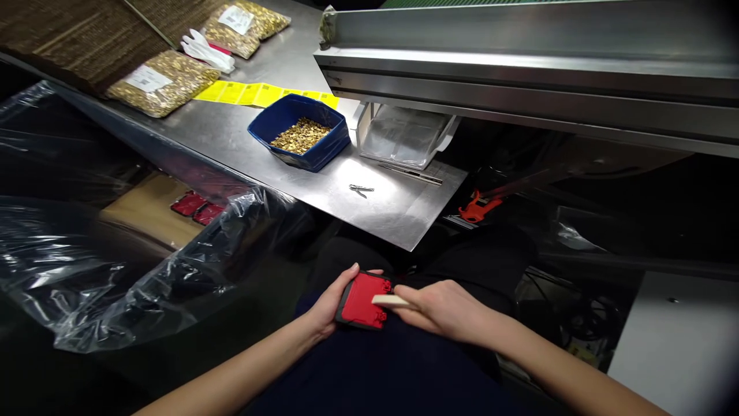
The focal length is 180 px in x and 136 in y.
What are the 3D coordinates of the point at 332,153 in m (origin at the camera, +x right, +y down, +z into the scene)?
(-0.101, -0.165, 0.421)

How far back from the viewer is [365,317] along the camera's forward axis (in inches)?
10.80

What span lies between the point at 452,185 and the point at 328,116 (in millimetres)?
352

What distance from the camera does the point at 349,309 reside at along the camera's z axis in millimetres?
279

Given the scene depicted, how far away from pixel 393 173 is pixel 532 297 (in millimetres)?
1115

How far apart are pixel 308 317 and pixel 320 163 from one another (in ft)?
1.22

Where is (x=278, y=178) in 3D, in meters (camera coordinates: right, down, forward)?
(-0.226, -0.088, 0.418)

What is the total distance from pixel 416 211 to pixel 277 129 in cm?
41.2

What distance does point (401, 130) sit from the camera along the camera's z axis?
447 mm

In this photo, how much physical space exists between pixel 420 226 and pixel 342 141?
31.4 cm

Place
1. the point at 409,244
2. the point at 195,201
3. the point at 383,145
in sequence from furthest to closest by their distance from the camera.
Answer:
the point at 195,201 → the point at 383,145 → the point at 409,244

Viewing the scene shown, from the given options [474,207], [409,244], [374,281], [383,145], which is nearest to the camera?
[374,281]

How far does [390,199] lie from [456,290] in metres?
0.25

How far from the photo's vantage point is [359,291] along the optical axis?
30.3 cm

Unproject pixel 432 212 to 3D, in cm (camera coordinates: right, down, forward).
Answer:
(12.4, 1.3, 41.2)

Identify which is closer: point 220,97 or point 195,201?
point 220,97

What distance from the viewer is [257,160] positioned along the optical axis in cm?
43.1

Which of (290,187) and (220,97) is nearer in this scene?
(290,187)

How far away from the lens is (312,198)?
41.0 cm

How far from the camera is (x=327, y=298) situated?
0.940 ft

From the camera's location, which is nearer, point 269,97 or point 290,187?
point 290,187

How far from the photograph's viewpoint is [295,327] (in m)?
0.27

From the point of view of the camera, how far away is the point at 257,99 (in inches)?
18.61
